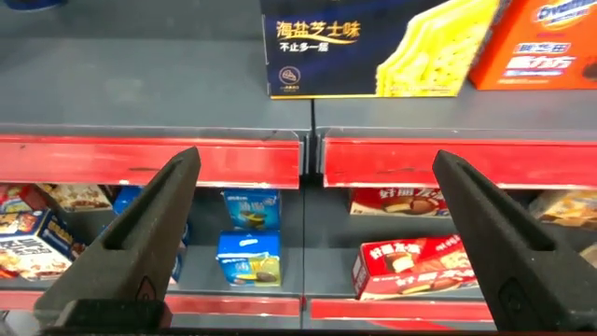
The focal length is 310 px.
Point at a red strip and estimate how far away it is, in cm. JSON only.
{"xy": [390, 161], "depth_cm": 24.3}
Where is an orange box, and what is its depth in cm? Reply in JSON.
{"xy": [539, 51], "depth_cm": 24.1}
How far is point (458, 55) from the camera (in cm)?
23.4
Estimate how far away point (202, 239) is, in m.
0.612
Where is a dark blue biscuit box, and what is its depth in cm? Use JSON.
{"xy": [247, 257], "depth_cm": 47.5}
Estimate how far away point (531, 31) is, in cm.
22.9
